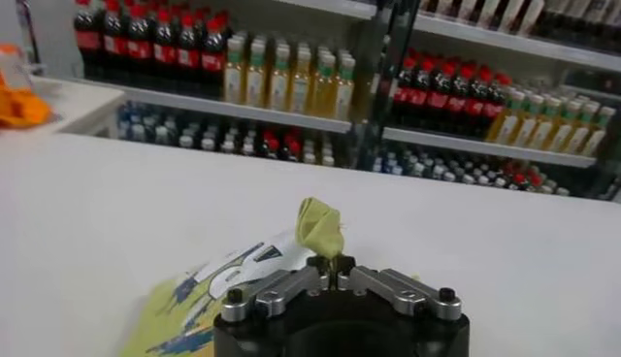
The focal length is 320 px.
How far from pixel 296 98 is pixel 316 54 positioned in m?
0.201

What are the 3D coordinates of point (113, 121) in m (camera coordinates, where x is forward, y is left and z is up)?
(0.785, 0.488, 0.153)

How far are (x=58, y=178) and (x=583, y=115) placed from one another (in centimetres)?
154.1

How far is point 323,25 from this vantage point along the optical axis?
48.18 inches

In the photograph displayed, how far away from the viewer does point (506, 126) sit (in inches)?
45.33

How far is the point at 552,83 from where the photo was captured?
1.407 metres

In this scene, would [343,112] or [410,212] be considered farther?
[343,112]

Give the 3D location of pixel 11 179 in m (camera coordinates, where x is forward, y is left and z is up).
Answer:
(0.408, 0.385, 0.005)

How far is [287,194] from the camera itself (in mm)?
496

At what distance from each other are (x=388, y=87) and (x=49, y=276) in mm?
887

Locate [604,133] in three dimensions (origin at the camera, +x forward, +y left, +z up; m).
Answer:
(1.186, -1.097, 0.188)

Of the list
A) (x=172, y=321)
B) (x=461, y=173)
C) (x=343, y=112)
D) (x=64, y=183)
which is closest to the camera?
(x=172, y=321)

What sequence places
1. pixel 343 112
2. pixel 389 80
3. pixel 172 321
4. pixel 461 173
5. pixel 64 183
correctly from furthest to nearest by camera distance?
pixel 461 173, pixel 343 112, pixel 389 80, pixel 64 183, pixel 172 321

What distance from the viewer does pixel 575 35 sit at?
105.2cm

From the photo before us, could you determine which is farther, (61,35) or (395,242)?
(61,35)

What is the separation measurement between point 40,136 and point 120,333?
1.382ft

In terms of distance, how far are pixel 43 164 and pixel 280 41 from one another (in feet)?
2.680

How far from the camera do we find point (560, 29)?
1.039 m

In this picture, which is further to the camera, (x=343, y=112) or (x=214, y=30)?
(x=343, y=112)

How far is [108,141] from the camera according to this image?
1.755 ft

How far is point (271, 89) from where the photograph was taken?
40.46 inches

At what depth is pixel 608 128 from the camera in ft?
3.905

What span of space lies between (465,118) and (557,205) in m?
0.553
